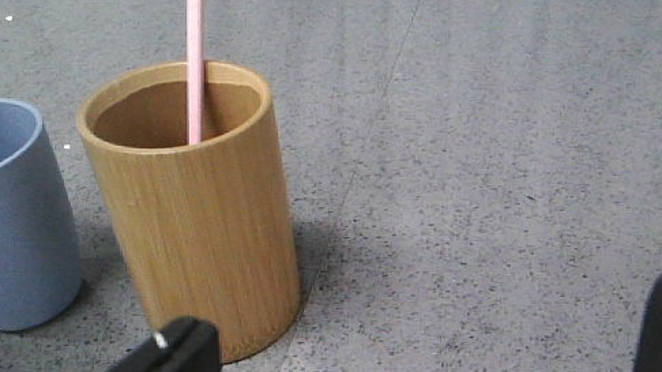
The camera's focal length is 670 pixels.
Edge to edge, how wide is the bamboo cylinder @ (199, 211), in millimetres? 76 mm.
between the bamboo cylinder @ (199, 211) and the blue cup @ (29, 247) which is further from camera The blue cup.
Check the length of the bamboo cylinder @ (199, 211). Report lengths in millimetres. 150 mm.
